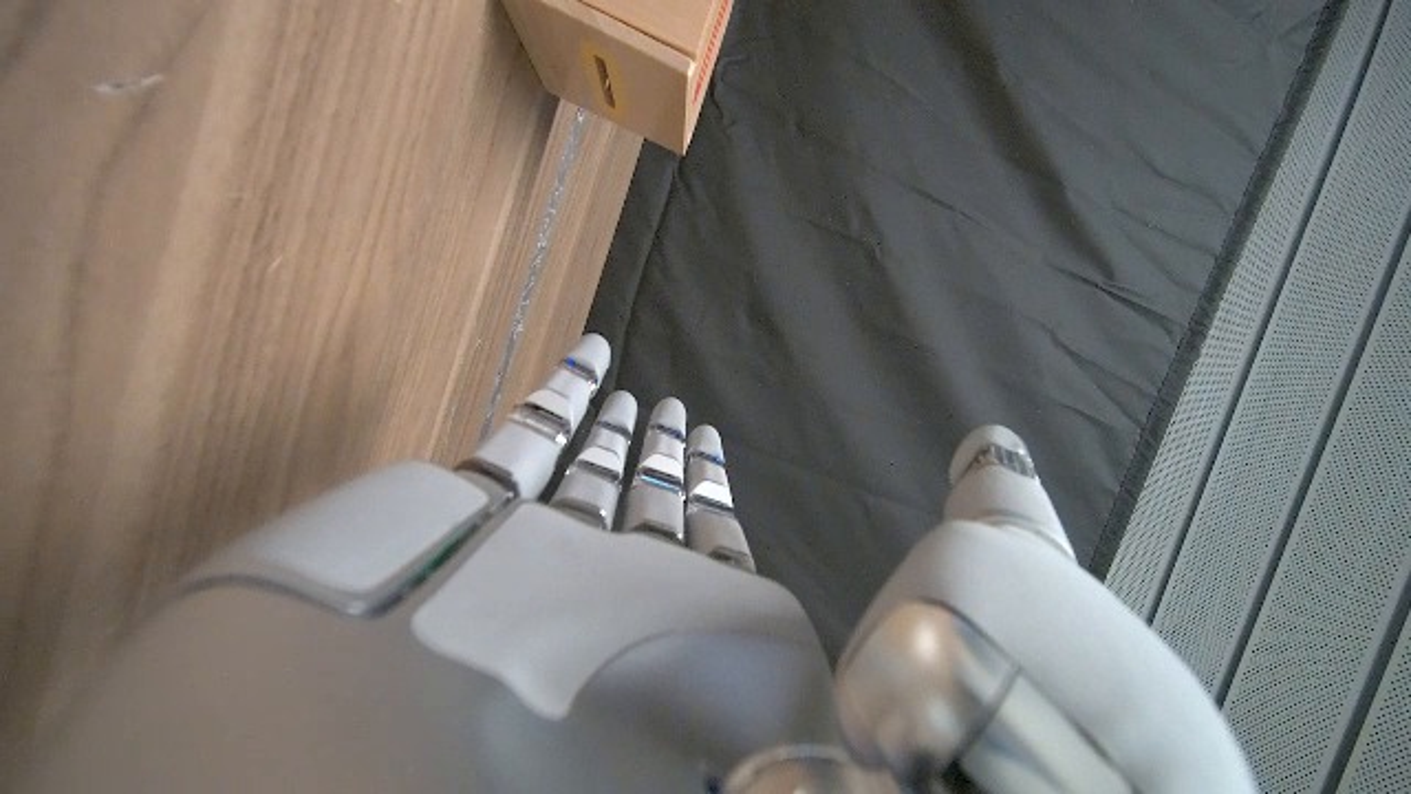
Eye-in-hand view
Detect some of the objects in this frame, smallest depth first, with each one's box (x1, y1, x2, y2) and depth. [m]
- brown cardboard box: [503, 0, 732, 152]; 0.221 m
- black fabric sheet: [589, 0, 1321, 653]; 0.671 m
- grey perforated metal panel: [1107, 0, 1387, 618]; 1.396 m

